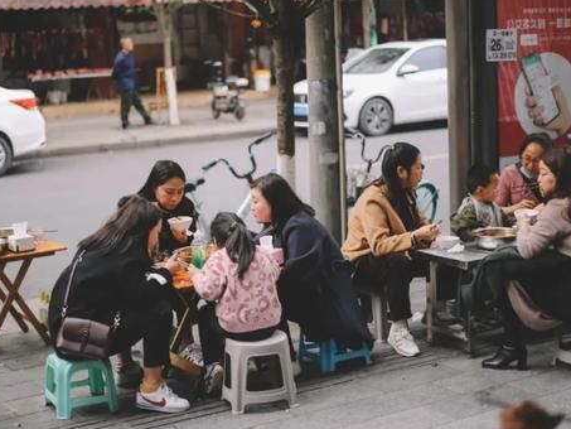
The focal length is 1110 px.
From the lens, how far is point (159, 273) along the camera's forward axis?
251 inches

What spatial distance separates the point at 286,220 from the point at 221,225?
55 cm

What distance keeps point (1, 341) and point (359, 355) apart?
8.78 ft

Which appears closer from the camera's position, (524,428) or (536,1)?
(524,428)

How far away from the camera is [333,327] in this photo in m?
6.80

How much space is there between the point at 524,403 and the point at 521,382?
3.97m

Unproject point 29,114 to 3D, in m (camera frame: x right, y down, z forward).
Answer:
(-3.73, -1.46, 16.11)

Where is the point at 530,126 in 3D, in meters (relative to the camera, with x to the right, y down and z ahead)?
(1.98, -0.71, 9.01)

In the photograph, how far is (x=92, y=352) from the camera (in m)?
6.05

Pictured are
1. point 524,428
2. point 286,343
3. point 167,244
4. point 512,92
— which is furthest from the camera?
point 512,92

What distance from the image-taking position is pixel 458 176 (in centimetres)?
885

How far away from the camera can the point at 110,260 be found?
6126mm

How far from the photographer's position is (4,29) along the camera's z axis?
81.2 feet

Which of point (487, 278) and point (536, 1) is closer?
point (487, 278)

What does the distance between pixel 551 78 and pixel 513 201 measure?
143 centimetres

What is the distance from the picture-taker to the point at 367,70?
1994 cm

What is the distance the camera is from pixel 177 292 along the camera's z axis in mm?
6792

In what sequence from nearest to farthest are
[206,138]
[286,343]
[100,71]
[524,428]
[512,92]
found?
[524,428]
[286,343]
[512,92]
[206,138]
[100,71]

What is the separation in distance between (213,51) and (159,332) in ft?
73.8

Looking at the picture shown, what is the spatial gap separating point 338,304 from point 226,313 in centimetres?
91

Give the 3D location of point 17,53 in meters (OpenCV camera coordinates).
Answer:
(-6.07, -3.63, 24.92)

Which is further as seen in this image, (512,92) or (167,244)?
(512,92)

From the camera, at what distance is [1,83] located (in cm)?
2361
